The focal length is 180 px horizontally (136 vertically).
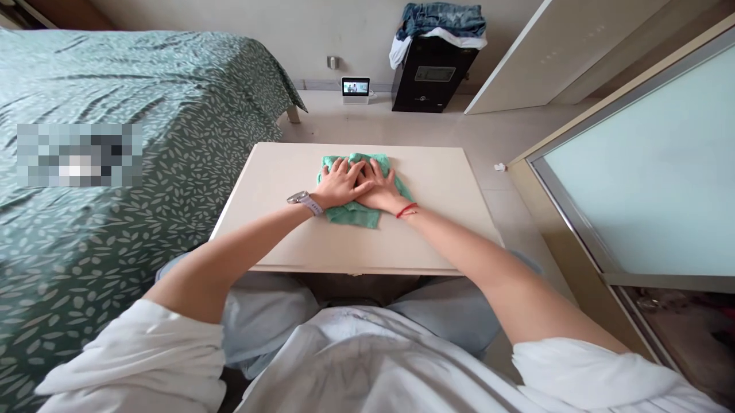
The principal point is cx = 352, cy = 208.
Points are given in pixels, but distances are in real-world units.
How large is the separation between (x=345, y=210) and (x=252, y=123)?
719 mm

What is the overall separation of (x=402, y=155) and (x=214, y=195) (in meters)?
0.57

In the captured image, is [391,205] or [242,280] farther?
[242,280]

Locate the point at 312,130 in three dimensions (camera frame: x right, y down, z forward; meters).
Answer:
(-0.288, -0.747, 1.279)

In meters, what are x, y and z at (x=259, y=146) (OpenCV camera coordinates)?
(-0.238, -0.211, 0.457)

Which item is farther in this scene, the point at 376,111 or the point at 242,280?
the point at 376,111

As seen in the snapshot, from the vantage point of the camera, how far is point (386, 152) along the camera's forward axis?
1.507ft

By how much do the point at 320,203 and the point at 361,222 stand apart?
90mm

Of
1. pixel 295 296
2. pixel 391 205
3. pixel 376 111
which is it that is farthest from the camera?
pixel 376 111

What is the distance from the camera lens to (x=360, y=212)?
0.35m

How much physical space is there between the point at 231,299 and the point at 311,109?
159.0 centimetres

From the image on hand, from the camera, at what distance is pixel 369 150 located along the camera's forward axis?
0.46 m

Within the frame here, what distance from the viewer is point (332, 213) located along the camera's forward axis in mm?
343

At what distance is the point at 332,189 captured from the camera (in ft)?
1.09

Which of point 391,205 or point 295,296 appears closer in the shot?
point 391,205

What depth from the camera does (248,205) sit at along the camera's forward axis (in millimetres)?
373

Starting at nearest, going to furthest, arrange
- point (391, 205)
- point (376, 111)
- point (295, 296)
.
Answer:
point (391, 205), point (295, 296), point (376, 111)

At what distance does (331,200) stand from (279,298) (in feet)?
0.96

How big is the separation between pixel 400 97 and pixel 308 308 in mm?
1658

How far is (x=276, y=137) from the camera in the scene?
0.83m

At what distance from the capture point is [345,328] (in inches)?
13.15

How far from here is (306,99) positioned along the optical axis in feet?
4.69

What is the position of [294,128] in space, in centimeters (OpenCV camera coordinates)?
(-42.8, -78.0, 131.1)
